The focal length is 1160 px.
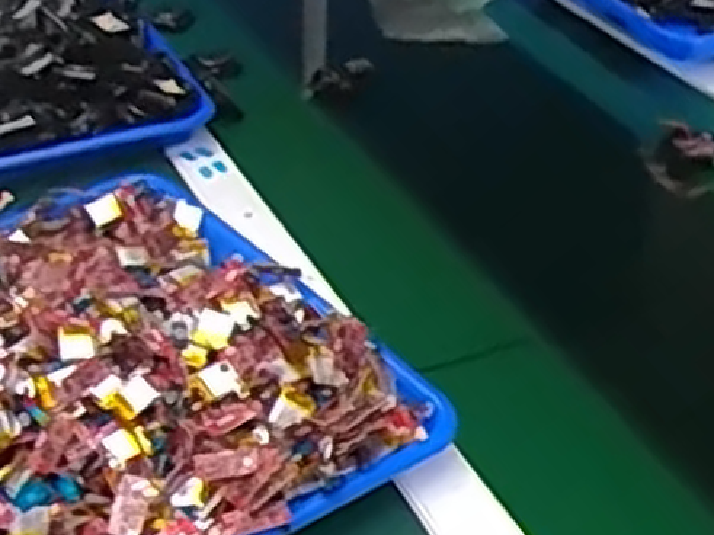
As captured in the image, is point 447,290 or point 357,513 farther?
point 447,290

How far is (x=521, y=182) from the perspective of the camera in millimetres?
1385

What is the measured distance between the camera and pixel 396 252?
0.98 m

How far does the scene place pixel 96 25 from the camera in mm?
936

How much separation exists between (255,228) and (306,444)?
0.27 m

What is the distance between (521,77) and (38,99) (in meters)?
0.66

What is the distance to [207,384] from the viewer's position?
58.0cm

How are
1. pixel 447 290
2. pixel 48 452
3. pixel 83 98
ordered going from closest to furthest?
pixel 48 452
pixel 83 98
pixel 447 290

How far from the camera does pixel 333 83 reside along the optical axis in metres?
0.94

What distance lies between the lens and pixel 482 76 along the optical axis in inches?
53.63

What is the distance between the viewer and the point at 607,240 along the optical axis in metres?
1.39

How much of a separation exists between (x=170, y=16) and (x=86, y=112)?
0.24 meters

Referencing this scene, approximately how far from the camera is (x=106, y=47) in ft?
3.00

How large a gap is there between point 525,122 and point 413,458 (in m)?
0.84

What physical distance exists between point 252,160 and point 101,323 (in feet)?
0.93

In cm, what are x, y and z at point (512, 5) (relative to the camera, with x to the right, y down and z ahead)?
(15.4, -26.1, 118.3)

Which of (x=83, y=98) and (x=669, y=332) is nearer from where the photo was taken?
(x=83, y=98)

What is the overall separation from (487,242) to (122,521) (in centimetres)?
94.9

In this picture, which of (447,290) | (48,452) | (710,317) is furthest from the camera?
(710,317)

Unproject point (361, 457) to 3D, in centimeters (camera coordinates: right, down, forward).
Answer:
(0.2, 9.3, 56.2)

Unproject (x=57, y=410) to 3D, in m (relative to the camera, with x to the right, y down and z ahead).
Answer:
(-0.148, 0.071, 0.565)

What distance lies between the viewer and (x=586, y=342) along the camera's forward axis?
1404 mm

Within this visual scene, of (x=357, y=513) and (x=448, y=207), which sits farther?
(x=448, y=207)
